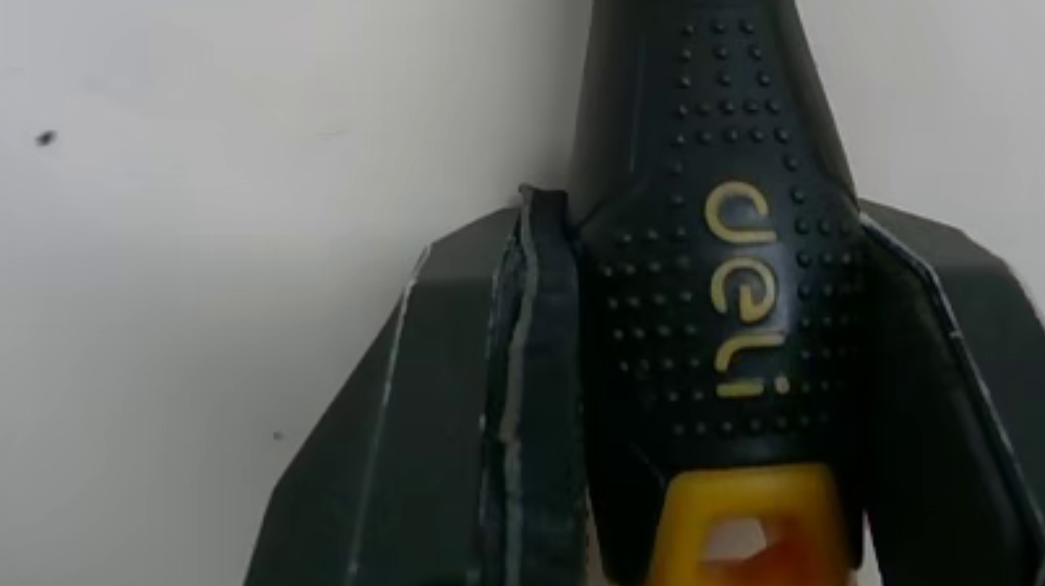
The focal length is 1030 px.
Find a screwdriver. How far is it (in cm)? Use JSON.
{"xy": [715, 225], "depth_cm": 8.1}
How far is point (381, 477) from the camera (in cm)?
6.0
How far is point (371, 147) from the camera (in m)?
0.11
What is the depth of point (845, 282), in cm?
8.2
